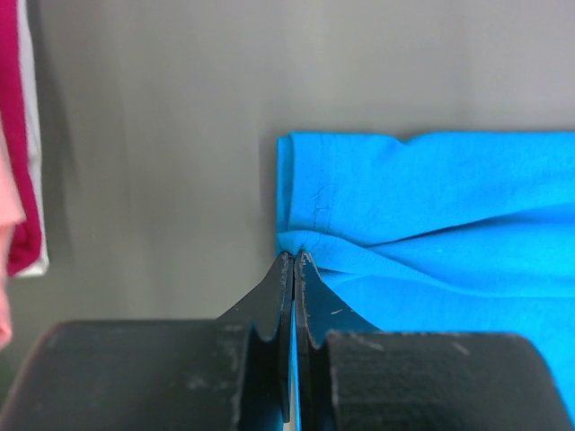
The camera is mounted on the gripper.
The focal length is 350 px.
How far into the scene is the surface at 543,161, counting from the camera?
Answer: 17.0 cm
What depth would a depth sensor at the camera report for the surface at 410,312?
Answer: 17.1 cm
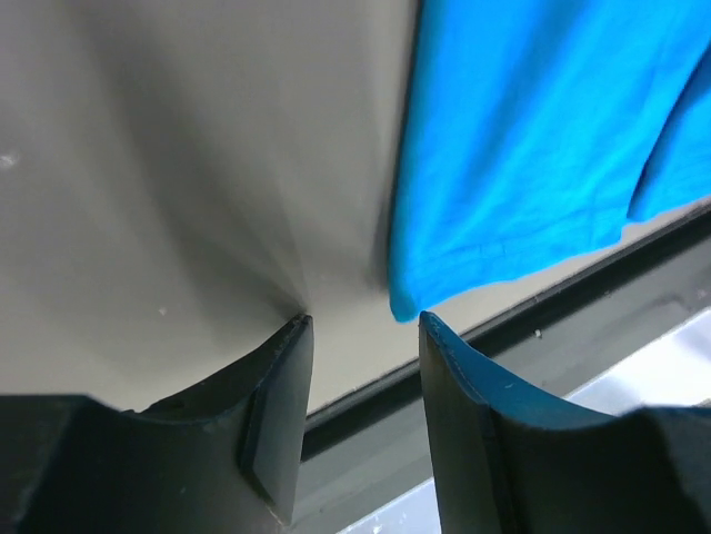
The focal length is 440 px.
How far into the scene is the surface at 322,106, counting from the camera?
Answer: 10.3 cm
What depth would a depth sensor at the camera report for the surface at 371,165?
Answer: 12.1 cm
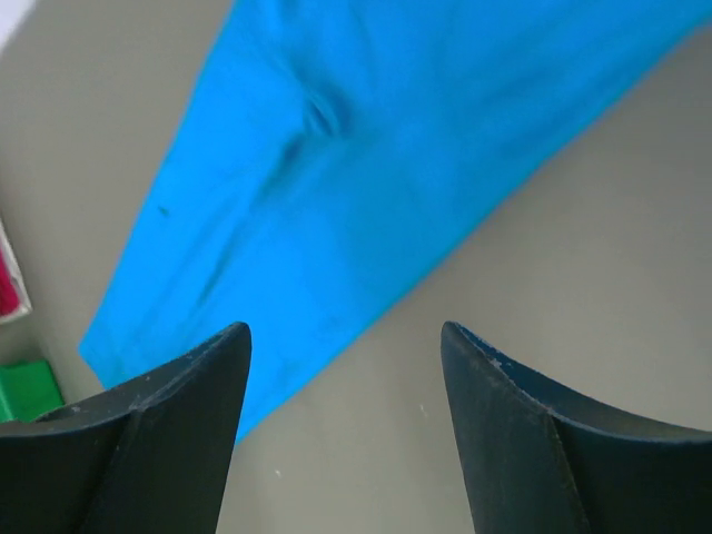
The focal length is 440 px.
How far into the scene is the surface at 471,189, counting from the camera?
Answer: 24.5 cm
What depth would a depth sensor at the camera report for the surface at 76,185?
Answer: 45.4 cm
